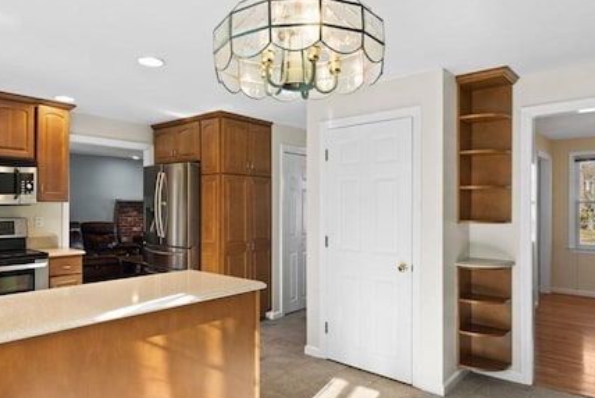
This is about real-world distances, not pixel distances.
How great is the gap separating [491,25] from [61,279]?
3.89 m

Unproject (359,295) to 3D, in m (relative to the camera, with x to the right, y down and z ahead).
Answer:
(0.50, 0.79, 3.56)

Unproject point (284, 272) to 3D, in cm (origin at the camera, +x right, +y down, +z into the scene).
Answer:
(-16, 87, 519)

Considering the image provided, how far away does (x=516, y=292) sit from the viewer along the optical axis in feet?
11.2

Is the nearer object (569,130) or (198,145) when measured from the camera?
(198,145)

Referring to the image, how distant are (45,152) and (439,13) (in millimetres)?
3604

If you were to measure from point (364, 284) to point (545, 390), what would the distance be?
1.48 meters

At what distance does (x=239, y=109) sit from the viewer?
14.4 ft

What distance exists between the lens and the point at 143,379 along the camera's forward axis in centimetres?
184

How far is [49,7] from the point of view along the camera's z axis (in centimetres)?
212

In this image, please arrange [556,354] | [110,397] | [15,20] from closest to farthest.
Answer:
[110,397] → [15,20] → [556,354]

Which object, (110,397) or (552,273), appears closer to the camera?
(110,397)

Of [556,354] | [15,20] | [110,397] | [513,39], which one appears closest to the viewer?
[110,397]

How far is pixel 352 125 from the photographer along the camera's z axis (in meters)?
3.58

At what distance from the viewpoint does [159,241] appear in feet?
15.3

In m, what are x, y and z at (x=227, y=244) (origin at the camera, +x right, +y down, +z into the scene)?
(-0.73, 0.47, 4.50)

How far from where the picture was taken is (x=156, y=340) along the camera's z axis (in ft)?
6.17

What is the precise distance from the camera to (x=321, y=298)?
12.4 ft

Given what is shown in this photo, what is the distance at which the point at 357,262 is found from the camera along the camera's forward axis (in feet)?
11.7

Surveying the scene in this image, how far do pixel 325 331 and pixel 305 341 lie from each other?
54 cm

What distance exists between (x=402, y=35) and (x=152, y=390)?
89.3 inches

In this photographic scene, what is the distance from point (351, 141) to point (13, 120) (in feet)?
9.84

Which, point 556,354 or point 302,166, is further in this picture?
point 302,166
